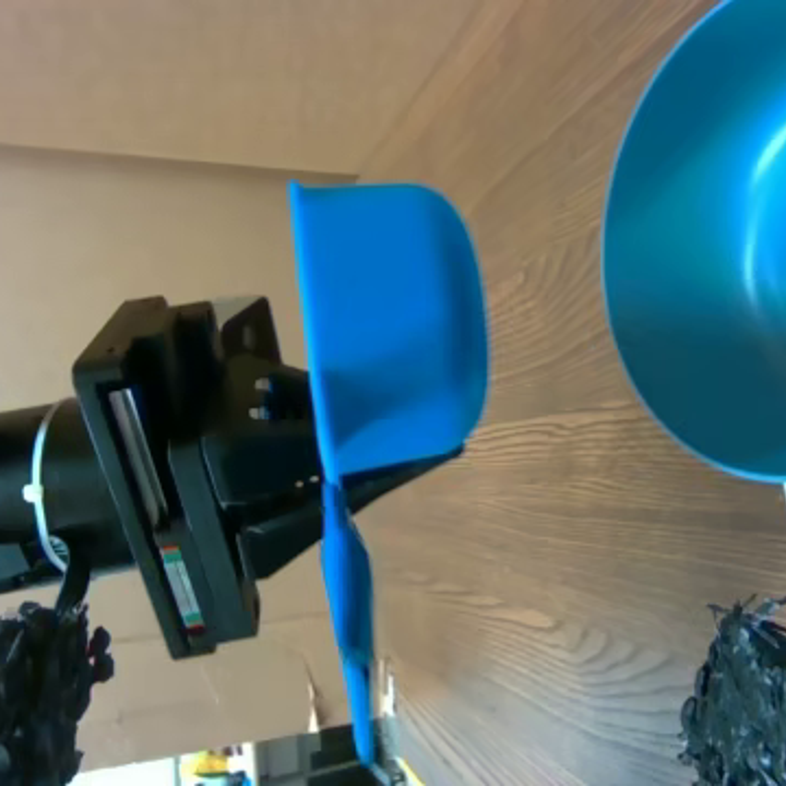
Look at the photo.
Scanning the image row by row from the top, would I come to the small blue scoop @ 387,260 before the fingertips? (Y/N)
Y
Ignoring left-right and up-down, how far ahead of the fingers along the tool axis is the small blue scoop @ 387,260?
100 mm
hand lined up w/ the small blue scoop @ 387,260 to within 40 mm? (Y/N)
Y
